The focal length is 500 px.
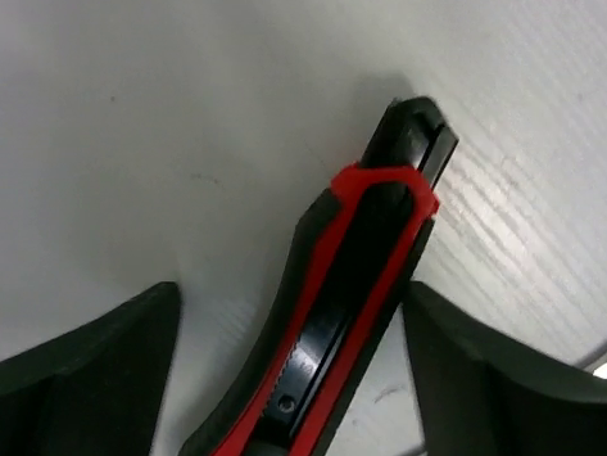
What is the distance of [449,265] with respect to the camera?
0.153m

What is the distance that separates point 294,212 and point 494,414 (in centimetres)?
8.8

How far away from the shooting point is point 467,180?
14.5 centimetres

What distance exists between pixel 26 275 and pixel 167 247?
4.6 cm

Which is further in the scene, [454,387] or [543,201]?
[543,201]

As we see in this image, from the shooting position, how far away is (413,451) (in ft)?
0.573

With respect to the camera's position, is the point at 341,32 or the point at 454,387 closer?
the point at 454,387

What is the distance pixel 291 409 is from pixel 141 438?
1.92 inches

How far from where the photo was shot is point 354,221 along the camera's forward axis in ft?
0.424

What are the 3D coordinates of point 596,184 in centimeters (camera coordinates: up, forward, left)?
(1.3, 14.5, -8.6)

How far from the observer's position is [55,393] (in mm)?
74

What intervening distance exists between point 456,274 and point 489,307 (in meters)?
0.017

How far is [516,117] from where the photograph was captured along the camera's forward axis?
0.456ft

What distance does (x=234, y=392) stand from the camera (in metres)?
0.152

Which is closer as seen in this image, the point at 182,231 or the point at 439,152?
the point at 439,152

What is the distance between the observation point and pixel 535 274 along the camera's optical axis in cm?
15.4

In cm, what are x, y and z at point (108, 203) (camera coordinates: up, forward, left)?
(0.7, 14.7, 5.7)

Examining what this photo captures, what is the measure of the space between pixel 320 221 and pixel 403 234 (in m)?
0.022

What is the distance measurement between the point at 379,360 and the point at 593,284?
0.071 m

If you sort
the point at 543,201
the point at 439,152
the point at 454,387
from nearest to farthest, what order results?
1. the point at 454,387
2. the point at 439,152
3. the point at 543,201

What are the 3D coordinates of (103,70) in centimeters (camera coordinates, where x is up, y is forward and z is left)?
(4.2, 13.5, 5.4)

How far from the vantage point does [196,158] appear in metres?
0.143

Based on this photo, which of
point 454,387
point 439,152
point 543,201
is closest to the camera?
point 454,387
